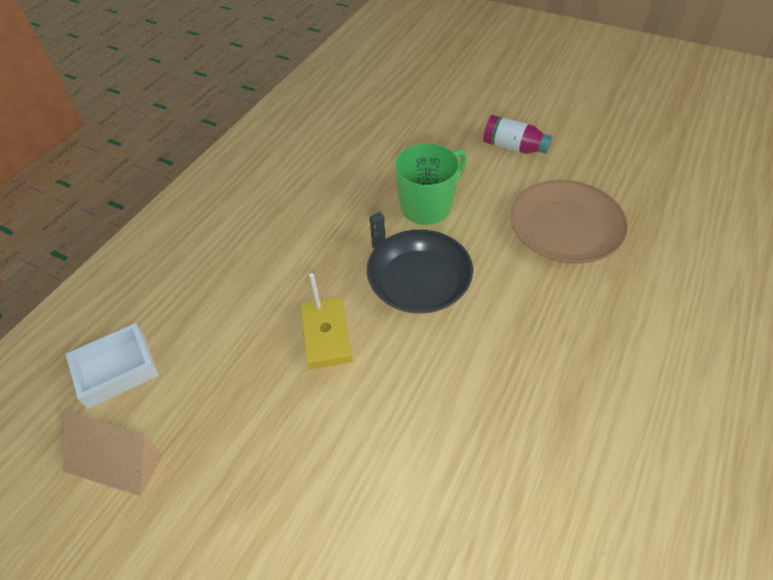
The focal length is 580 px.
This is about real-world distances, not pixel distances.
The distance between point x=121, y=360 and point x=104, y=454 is 14 centimeters.
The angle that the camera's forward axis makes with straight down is 38 deg.
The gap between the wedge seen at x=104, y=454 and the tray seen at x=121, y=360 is 3 centimeters.
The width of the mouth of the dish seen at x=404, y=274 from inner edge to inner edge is 14 centimeters.
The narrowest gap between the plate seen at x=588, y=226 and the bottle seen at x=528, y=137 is 7 centimeters.
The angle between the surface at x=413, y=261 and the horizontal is 0 deg.
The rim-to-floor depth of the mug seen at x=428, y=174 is 8 centimeters.
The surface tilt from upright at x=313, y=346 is 90 deg.
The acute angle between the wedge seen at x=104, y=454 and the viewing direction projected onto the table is 70 deg.
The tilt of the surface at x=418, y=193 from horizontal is 89 deg.
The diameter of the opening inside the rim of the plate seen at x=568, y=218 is 17 centimeters.
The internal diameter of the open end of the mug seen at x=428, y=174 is 9 centimeters.
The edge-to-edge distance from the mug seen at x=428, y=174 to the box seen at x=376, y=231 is 5 centimeters.
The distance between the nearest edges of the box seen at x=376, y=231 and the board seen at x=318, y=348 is 10 centimeters.
